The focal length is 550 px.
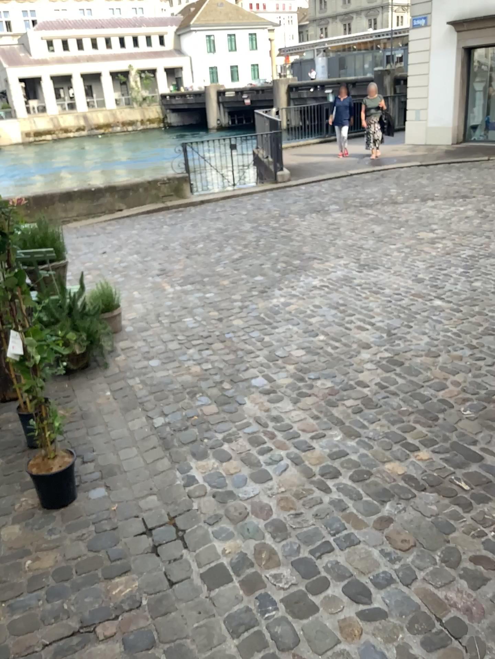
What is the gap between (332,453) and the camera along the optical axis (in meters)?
2.55

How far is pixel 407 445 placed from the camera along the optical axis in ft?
8.38

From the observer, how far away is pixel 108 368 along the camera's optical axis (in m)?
3.81

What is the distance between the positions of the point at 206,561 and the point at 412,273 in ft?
11.9

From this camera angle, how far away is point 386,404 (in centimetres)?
292

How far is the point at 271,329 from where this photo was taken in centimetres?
410

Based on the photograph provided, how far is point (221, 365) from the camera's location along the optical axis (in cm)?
359

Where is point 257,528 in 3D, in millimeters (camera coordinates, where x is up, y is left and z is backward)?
(-797, -44, -2135)

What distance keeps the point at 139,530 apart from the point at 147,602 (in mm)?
378

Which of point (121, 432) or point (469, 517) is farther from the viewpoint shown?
point (121, 432)

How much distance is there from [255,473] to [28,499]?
1.01m

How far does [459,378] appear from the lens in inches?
122

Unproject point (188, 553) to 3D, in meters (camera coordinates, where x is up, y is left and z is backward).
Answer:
(-0.87, 0.22, -2.06)

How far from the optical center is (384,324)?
3.96 metres

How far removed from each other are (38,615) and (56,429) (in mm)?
768

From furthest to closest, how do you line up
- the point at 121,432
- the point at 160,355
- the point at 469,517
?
the point at 160,355 > the point at 121,432 > the point at 469,517

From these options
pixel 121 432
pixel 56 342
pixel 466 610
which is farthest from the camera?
pixel 121 432

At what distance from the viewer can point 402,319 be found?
4.01 meters

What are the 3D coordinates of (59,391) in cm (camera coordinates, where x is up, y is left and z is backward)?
(-43, 116, -342)

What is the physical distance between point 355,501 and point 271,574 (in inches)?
19.3

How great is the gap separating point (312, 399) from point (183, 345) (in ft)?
4.15

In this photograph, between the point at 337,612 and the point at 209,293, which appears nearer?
the point at 337,612
